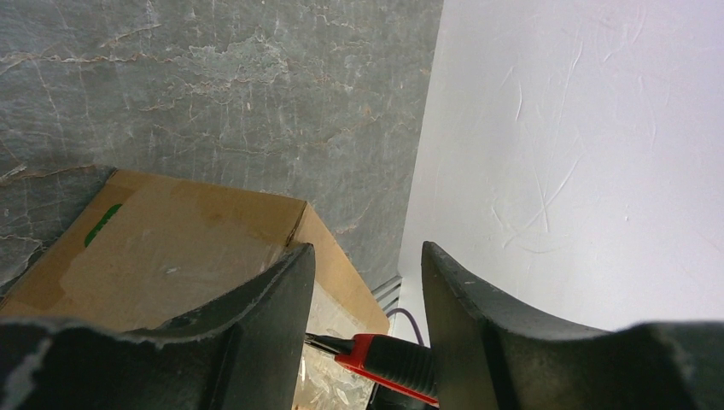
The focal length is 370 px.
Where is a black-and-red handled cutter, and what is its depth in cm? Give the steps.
Location: (383, 358)
Edge pixels: (368, 378), (385, 336)
Span in the image = √((385 - 368)² + (378 - 336)²) = 45 px
Real span ≈ 1.6 cm
Distance = focal length · real span / span in the image = 370 · 1.6 / 45 = 13.2 cm
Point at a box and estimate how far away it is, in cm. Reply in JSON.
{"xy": [169, 239], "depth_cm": 15.0}
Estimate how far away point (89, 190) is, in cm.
18.1
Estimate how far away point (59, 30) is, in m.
0.159
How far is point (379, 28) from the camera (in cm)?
44.7
